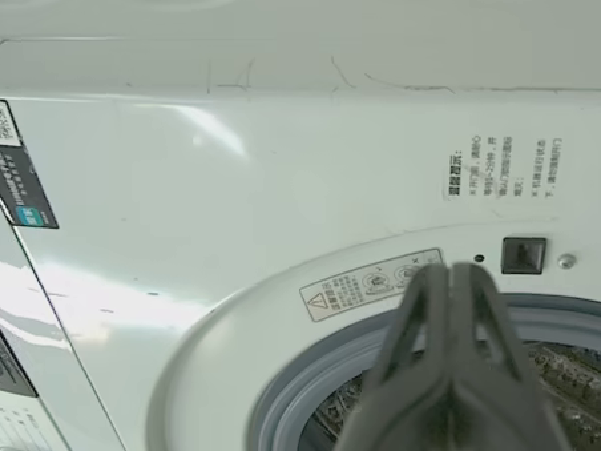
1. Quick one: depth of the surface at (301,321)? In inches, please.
~14.7 inches
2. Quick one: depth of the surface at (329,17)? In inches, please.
~13.0 inches
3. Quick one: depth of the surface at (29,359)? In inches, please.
~16.1 inches
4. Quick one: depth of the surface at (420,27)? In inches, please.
~12.2 inches
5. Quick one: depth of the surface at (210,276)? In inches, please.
~13.3 inches
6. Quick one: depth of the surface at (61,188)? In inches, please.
~12.6 inches
